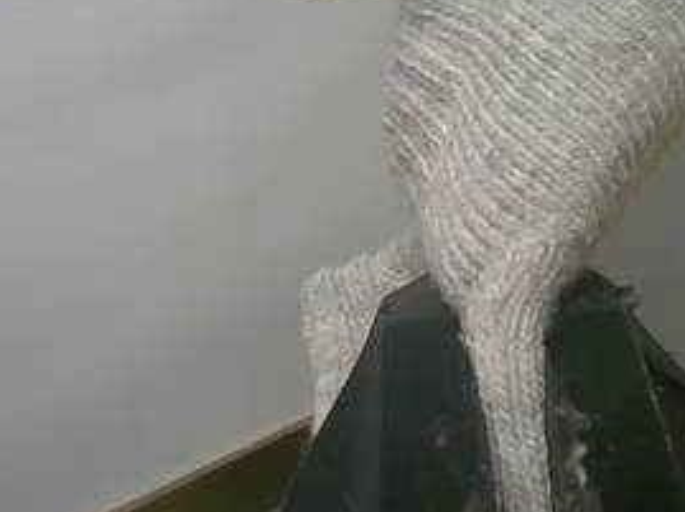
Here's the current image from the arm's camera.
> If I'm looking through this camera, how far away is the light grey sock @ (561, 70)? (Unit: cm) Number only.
8.4
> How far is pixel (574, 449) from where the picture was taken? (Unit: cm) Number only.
6.9
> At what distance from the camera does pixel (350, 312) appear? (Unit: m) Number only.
0.112
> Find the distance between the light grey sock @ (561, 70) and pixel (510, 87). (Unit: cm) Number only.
0.5
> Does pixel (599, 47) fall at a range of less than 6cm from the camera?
No
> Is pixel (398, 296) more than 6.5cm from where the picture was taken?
Yes
